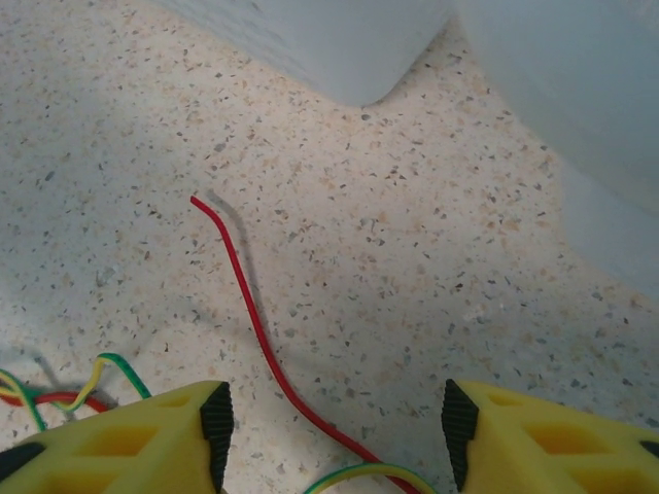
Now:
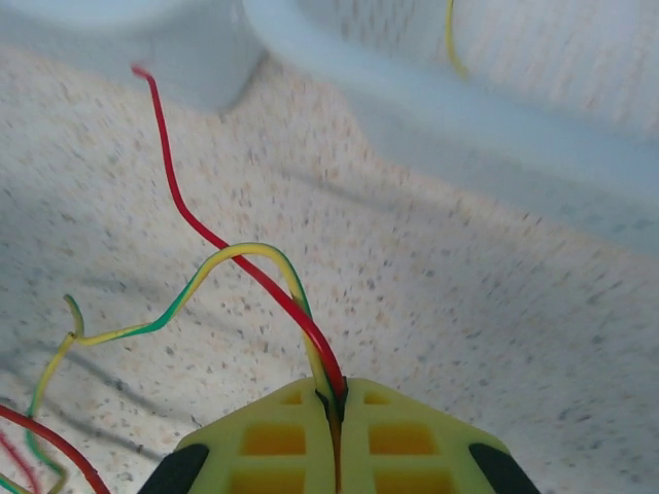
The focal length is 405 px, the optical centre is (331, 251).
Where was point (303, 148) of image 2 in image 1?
[472, 177]
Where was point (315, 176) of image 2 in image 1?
[483, 221]
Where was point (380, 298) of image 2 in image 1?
hidden
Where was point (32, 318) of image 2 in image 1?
[89, 327]
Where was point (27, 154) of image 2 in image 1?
[130, 125]
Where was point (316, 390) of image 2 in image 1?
on the gripper
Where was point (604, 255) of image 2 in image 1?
out of view
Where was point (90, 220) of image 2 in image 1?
[177, 220]
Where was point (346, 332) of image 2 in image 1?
hidden
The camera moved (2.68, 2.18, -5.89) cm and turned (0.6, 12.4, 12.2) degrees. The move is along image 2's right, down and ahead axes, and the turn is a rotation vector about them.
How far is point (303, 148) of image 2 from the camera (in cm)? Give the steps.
Same point in image 1: (472, 177)
Lens distortion: small
Without the rotation = (472, 177) rotated by (-0.6, -12.4, -12.2) degrees = (363, 167)
Shift in x = 363 - 303 = 60 px
Pixels from centre = 363 - 331 = 32 px
Depth = (focal length * move right - pixels from centre * move ahead) / shift = (405 * 2.68 - 32 * (-5.89)) / 60 = (1085.4 - (-188.48)) / 60 = 1273.88 / 60 = 21.2 cm
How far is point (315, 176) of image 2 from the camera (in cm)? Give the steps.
Same point in image 1: (483, 221)
Lens distortion: small
Without the rotation = (483, 221) rotated by (-0.6, -12.4, -12.2) degrees = (381, 206)
Shift in x = 381 - 315 = 66 px
Pixels from centre = 381 - 331 = 50 px
Depth = (focal length * move right - pixels from centre * move ahead) / shift = (405 * 2.68 - 50 * (-5.89)) / 66 = (1085.4 - (-294.5)) / 66 = 1379.9 / 66 = 20.9 cm
